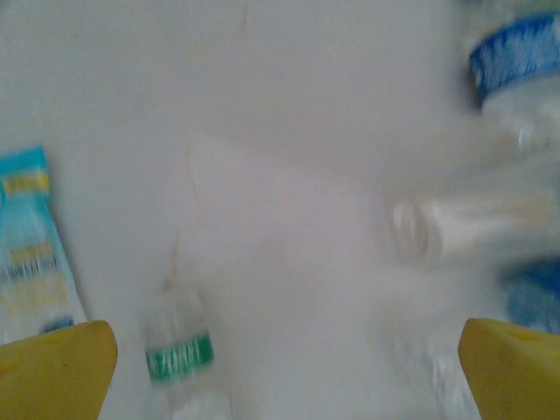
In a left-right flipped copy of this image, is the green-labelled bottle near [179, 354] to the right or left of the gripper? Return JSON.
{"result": "right"}
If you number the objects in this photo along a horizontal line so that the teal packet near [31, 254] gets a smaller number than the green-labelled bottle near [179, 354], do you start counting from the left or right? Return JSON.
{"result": "left"}
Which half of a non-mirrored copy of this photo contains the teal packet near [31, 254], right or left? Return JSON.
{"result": "left"}
